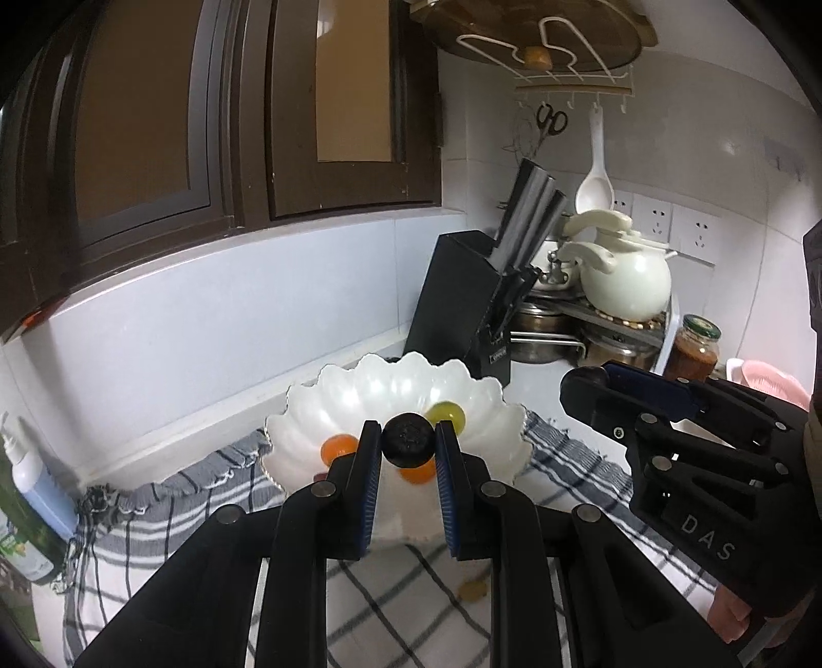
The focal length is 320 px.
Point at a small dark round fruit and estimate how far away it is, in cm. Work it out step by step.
Location: (406, 441)
Endpoints: (407, 413), (407, 468)
Span in pixels = 468 - 413 = 55 px
Actual span ~ 2.2 cm
Depth = focal length * actual span / span in pixels = 320 * 2.2 / 55 = 12.8 cm
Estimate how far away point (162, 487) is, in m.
0.277
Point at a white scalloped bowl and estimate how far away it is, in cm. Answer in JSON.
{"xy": [378, 390], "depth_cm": 43.2}
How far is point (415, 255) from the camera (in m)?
0.522
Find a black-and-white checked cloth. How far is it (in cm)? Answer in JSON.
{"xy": [398, 611], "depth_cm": 20.0}
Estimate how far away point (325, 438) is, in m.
0.376
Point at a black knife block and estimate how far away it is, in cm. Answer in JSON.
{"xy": [463, 304], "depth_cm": 40.0}
